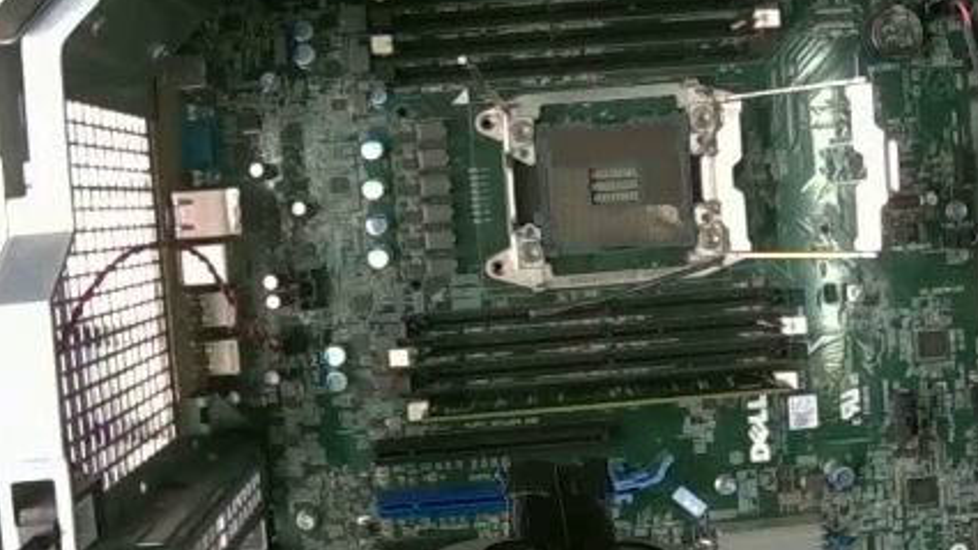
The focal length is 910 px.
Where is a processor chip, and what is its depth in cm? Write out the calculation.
Position in the image: (613, 180)
Endpoints: (542, 190), (691, 180)
Apparent size = √((691 − 542)² + (190 − 180)²) = 149 px
Real size ≈ 5.8 cm
Distance = focal length × real size / apparent size = 910 × 5.8 / 149 = 35.4 cm
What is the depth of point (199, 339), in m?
0.333
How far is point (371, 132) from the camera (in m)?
0.351
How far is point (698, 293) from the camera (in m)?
0.353
